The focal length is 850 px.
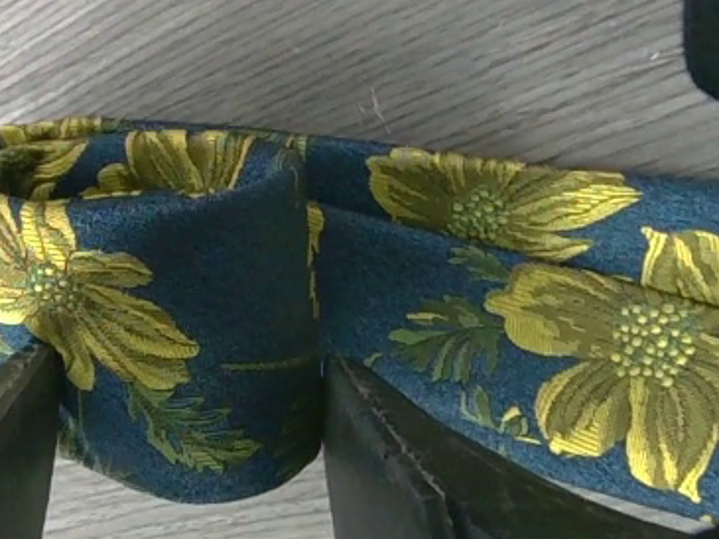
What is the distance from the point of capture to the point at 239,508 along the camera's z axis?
0.660 ft

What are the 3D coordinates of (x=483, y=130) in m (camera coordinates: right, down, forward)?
(0.021, -0.024, 0.156)

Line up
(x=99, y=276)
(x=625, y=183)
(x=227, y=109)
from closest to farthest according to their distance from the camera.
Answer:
1. (x=99, y=276)
2. (x=625, y=183)
3. (x=227, y=109)

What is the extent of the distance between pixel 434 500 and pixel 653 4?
94 mm

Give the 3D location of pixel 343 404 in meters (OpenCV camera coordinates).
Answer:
(-0.003, 0.020, 0.127)

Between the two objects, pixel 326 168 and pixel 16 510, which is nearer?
pixel 16 510

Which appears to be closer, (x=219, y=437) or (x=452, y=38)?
(x=219, y=437)

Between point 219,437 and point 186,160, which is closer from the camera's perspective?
point 219,437

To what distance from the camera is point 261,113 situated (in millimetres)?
166

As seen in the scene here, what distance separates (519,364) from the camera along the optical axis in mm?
155

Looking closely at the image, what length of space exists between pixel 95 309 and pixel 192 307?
1.5 cm

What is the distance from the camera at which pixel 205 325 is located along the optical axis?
0.412 ft

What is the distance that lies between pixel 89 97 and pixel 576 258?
0.102m

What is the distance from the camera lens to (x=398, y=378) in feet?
0.530

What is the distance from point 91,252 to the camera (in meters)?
0.120

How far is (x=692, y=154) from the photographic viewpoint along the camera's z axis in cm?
14.9

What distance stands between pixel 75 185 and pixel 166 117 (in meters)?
0.028

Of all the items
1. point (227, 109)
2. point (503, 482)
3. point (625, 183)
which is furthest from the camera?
point (227, 109)

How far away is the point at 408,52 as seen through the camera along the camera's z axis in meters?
0.155

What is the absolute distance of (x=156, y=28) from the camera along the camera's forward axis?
0.547ft

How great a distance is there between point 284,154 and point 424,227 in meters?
0.030

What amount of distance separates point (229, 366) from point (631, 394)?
0.222 feet

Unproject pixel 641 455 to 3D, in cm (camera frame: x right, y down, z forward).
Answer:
(4.5, 3.1, 15.1)
